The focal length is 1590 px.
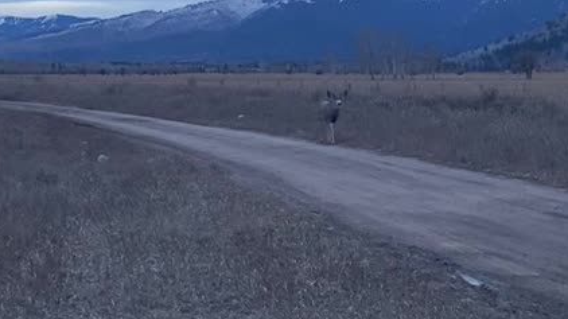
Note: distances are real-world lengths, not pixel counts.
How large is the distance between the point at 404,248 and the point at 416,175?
10.1 meters

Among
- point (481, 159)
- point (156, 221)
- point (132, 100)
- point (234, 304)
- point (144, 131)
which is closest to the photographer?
point (234, 304)

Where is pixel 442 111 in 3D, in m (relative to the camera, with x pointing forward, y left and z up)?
(49.31, -4.91, 1.50)

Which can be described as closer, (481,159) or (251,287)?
(251,287)

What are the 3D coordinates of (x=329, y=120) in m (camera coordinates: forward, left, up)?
(41.66, -1.18, 1.02)

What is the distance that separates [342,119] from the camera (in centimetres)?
4710

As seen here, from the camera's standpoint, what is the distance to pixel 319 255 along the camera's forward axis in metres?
15.6

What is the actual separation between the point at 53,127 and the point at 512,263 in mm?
36632

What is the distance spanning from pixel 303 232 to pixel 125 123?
37.2m

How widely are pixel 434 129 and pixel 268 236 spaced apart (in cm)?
2241

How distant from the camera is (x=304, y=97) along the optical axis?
225 ft

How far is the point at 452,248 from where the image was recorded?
669 inches

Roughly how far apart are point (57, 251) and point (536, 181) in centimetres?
1141

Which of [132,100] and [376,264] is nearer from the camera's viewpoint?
[376,264]

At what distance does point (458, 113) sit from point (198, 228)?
1189 inches

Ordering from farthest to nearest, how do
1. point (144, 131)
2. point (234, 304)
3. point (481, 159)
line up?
point (144, 131), point (481, 159), point (234, 304)

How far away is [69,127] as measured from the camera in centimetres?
5083

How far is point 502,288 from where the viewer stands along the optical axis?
555 inches

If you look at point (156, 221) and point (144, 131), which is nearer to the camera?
point (156, 221)

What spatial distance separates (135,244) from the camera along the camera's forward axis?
1629cm

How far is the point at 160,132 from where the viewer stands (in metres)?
46.5

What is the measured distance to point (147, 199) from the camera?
21458 mm

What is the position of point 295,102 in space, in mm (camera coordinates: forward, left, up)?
(62748, -452, 2235)
